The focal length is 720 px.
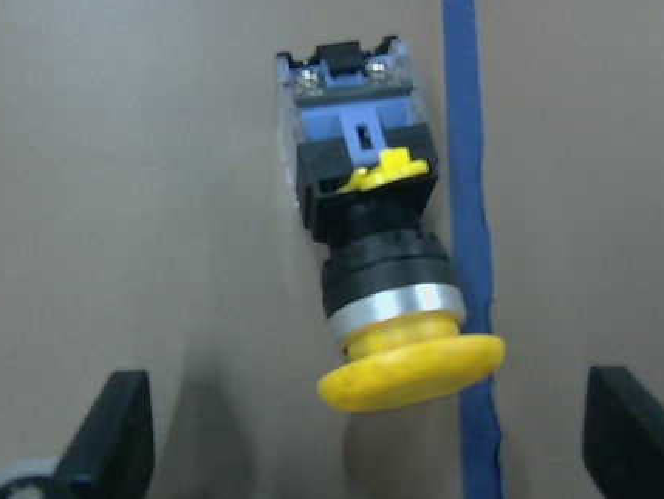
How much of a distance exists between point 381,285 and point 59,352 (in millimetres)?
78

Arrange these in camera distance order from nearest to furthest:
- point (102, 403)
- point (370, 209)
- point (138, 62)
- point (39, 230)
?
point (102, 403), point (370, 209), point (39, 230), point (138, 62)

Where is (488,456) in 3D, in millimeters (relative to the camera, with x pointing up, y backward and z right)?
(-46, -165, 35)

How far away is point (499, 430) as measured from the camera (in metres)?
0.168

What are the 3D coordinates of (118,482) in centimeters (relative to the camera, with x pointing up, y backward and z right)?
(-4.0, -12.4, -3.6)

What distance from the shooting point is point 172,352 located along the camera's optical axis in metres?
0.170

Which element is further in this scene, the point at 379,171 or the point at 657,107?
the point at 657,107

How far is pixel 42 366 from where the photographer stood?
0.549 ft

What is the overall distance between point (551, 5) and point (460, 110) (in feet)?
0.163

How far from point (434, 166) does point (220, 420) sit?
74 millimetres

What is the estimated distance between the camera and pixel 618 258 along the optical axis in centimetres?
18.6

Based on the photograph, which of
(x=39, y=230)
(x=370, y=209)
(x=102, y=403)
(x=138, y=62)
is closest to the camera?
(x=102, y=403)

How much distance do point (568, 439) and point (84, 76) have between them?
15.6 cm

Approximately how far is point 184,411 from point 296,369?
1.06 inches

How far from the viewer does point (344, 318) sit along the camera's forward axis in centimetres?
15.0

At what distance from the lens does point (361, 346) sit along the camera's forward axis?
14.8cm

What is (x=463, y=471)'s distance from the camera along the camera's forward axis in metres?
0.164

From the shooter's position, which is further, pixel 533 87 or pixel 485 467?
pixel 533 87

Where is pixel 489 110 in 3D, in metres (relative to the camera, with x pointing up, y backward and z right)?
(0.039, -0.201, 0.044)

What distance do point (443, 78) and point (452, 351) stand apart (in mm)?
93

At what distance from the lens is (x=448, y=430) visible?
16.7 centimetres

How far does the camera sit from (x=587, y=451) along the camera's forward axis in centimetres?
14.7
